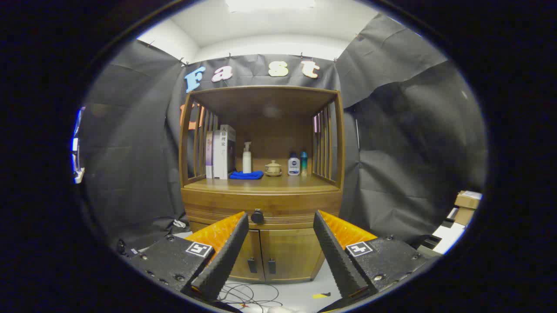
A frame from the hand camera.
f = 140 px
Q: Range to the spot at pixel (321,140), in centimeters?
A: approx. 61.6 cm
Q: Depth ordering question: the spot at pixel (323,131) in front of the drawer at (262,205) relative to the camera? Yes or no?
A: no
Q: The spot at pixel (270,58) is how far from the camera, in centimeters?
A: approx. 113.4 cm
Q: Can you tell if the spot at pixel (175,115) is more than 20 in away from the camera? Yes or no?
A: yes
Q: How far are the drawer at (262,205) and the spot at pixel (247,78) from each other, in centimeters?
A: approx. 131.6 cm
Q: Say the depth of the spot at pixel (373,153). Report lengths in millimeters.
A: approx. 869 mm
